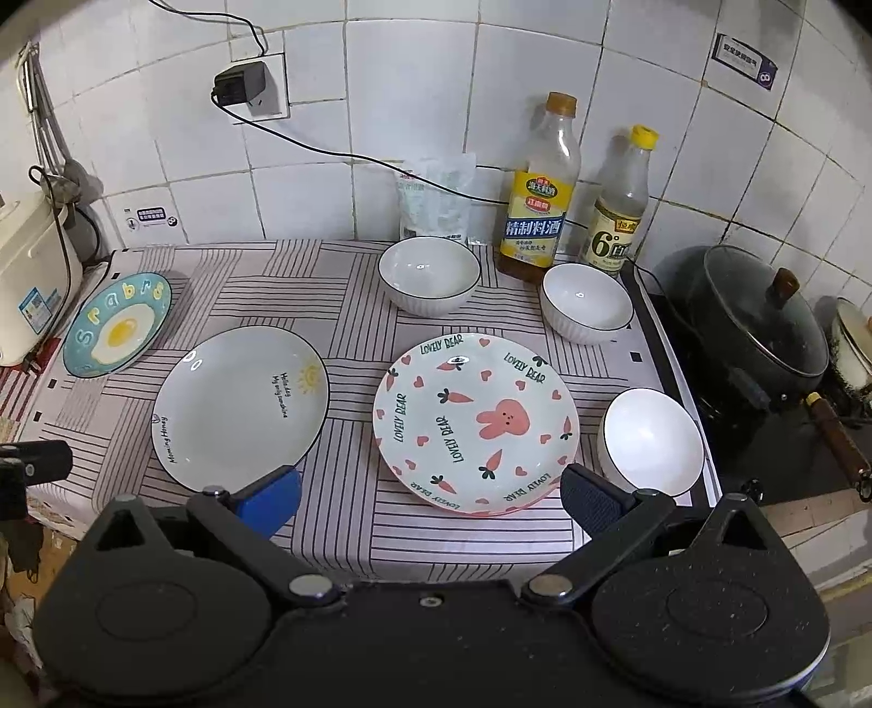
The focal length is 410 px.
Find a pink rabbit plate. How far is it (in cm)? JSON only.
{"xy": [476, 422], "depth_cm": 39.6}
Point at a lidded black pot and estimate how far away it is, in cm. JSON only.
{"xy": [755, 322], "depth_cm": 39.6}
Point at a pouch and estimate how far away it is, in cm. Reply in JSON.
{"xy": [436, 199], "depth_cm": 47.9}
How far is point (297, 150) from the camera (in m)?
0.46
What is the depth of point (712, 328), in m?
0.44
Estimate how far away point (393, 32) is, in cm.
33.1
